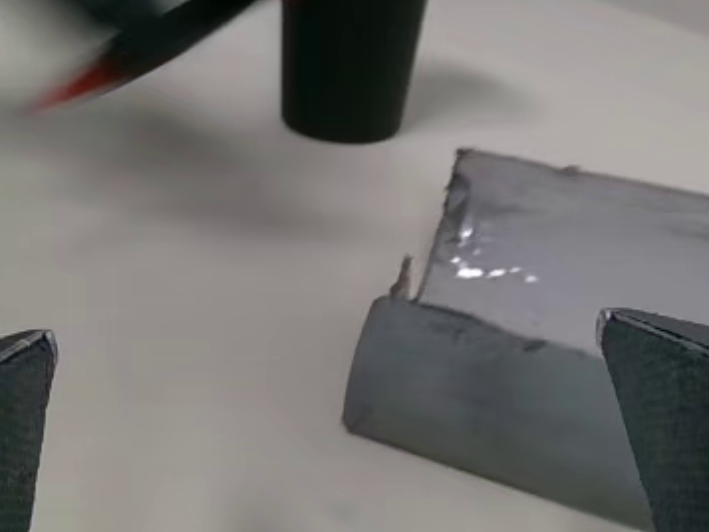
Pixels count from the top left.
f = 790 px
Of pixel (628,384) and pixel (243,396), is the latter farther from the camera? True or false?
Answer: True
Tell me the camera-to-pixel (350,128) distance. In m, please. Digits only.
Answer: 0.373
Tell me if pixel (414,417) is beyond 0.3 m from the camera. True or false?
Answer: False
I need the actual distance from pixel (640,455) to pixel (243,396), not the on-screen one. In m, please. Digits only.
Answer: 0.139
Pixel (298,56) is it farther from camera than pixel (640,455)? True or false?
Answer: True
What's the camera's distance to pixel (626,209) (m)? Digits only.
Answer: 0.263
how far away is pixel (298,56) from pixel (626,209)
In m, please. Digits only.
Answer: 0.166
